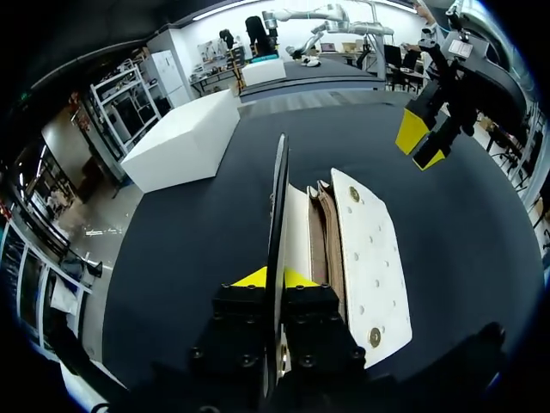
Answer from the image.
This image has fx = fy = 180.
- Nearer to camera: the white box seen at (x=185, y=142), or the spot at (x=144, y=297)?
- the spot at (x=144, y=297)
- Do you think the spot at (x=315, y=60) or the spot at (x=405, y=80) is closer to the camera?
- That's the spot at (x=315, y=60).
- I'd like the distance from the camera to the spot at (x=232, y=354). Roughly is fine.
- The depth is 5 centimeters.
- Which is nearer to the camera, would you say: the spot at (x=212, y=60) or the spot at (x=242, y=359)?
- the spot at (x=242, y=359)
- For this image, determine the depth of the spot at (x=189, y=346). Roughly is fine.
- 21 centimeters from the camera.
